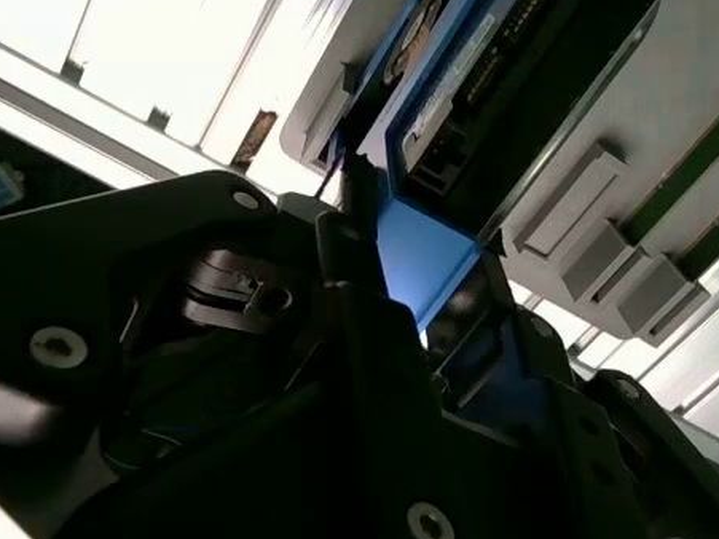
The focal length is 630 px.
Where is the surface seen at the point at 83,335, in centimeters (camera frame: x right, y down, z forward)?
(-3.1, 0.7, 7.0)

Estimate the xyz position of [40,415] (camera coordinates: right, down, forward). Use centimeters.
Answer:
(-3.2, 1.5, 6.2)

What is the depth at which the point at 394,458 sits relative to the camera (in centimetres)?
7.1

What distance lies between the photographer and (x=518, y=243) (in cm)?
29.0

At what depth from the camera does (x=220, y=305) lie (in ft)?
0.343

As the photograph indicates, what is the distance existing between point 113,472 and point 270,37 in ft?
0.732

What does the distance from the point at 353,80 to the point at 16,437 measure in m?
0.208

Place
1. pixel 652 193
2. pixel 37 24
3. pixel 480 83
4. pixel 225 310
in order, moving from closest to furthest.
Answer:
pixel 225 310
pixel 480 83
pixel 37 24
pixel 652 193

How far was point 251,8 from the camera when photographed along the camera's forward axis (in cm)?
25.1

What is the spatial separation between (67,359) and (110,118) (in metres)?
0.234

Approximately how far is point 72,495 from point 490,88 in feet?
0.341

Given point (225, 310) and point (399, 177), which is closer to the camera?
point (225, 310)

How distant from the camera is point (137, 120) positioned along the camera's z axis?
0.274m

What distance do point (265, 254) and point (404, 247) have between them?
0.034 meters

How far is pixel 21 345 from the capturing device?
66 mm

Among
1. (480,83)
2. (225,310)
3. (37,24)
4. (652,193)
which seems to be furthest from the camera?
(652,193)

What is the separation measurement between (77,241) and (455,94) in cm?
8.1

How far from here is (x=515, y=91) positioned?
12.7 cm

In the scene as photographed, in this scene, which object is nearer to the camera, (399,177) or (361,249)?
(361,249)

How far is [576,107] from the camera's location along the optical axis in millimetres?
126

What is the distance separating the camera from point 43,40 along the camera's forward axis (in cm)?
25.6

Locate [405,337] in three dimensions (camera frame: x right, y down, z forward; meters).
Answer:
(0.007, 0.010, 0.092)
